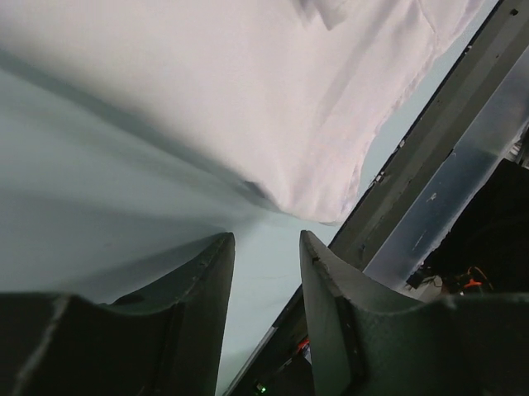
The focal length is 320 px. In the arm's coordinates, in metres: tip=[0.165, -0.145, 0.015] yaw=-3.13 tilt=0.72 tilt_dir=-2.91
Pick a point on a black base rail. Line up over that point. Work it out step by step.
Black base rail: pixel (413, 165)
Where the gripper would land: (247, 224)
Error right in the picture ≈ 0.179 m
Error up in the picture ≈ -0.051 m, after correcting for the viewing angle (in raw pixels, the point is above the landing spot)
Picture right, in the arm's axes = (cos(yaw), sin(yaw)) = (cos(-3.13), sin(-3.13)) = (-1.000, -0.012)
Picture up, in the arm's axes = (-sin(yaw), cos(yaw)) = (0.012, -1.000)
Move = error right * picture right + error up * picture up = 0.179 * (-1.000, -0.012) + (-0.051) * (0.012, -1.000) = (-0.180, 0.049) m
Target = tip + move = (0.165, -0.145) + (-0.180, 0.049) = (-0.015, -0.096) m
Distance to move = sqrt((-0.180)^2 + 0.049^2) = 0.187 m
Lined up to begin with (within 0.02 m)? 0.187 >= 0.02, so no
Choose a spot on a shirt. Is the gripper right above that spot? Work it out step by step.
Shirt: pixel (249, 82)
Where the gripper would land: (247, 224)
Error right in the picture ≈ 0.003 m
Error up in the picture ≈ 0.070 m
Picture right, in the arm's axes = (cos(yaw), sin(yaw)) = (cos(-3.13), sin(-3.13)) = (-1.000, -0.012)
Picture up, in the arm's axes = (-sin(yaw), cos(yaw)) = (0.012, -1.000)
Move = error right * picture right + error up * picture up = 0.003 * (-1.000, -0.012) + 0.070 * (0.012, -1.000) = (-0.002, -0.070) m
Target = tip + move = (0.165, -0.145) + (-0.002, -0.070) = (0.163, -0.215) m
Distance to move = sqrt((-0.002)^2 + (-0.070)^2) = 0.070 m
Lined up (within 0.02 m)? 0.070 >= 0.02, so no
